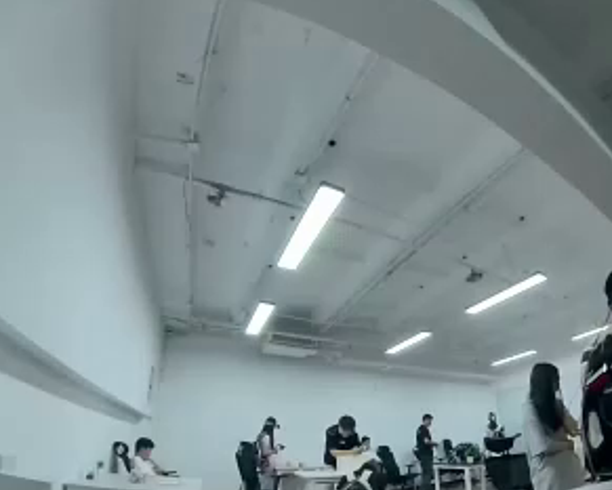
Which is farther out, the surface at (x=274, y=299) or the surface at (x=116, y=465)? the surface at (x=274, y=299)
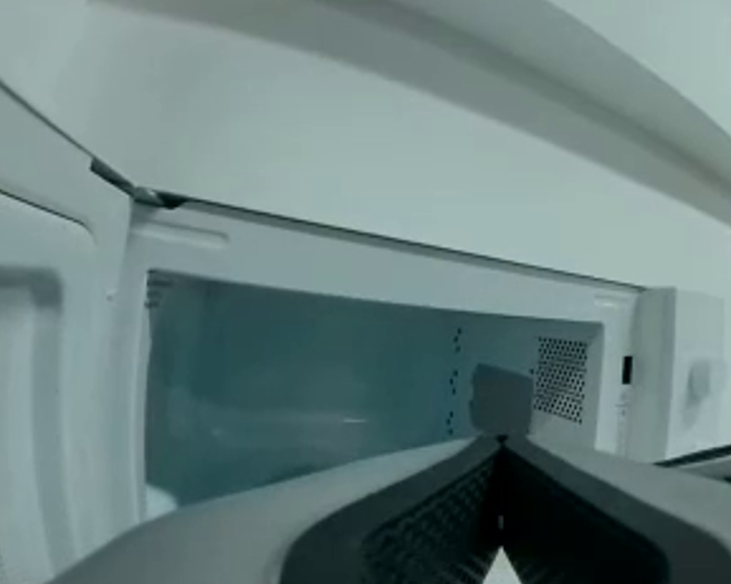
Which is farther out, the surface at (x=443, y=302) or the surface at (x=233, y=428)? the surface at (x=233, y=428)
